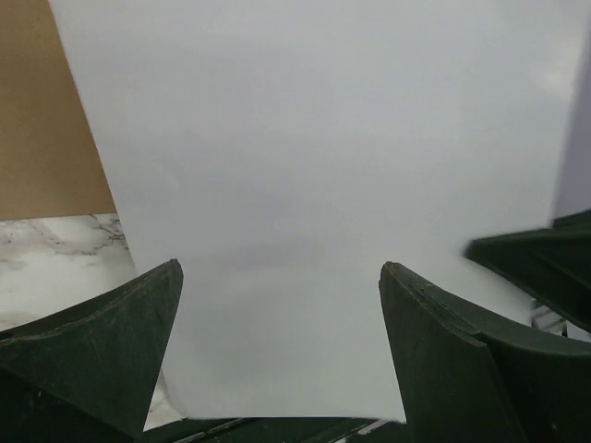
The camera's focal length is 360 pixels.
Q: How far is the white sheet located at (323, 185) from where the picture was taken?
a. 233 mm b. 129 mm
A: a
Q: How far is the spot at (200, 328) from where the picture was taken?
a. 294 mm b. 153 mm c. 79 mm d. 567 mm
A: a
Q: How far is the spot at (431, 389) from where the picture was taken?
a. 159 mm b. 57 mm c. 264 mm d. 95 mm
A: d
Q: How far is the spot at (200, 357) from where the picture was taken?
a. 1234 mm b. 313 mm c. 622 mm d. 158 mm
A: b
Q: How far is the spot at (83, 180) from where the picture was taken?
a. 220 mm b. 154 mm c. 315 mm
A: c
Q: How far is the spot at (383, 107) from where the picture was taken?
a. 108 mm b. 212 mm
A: b
